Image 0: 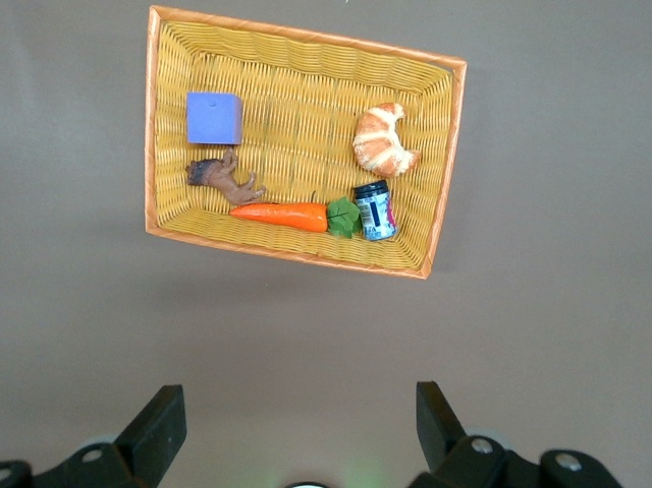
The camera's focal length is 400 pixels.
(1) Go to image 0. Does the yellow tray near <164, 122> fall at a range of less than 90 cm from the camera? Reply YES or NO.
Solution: YES
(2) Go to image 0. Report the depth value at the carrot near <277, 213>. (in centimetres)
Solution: 56.0
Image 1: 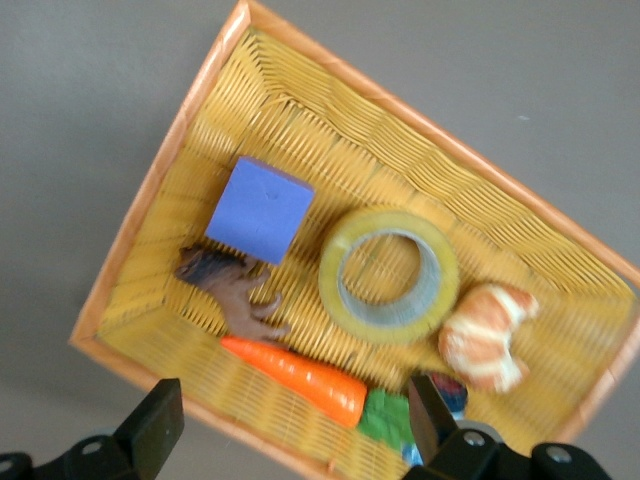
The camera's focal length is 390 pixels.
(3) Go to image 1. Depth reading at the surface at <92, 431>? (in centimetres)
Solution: 37.2
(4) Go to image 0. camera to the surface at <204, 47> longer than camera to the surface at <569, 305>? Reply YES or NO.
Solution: NO
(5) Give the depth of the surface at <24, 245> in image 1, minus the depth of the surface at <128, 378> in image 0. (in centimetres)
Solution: -29.1
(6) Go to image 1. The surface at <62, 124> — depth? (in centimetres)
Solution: 32.4
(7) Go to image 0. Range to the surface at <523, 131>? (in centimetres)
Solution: 55.5
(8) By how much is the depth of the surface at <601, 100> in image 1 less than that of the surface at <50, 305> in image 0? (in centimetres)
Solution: 27.4
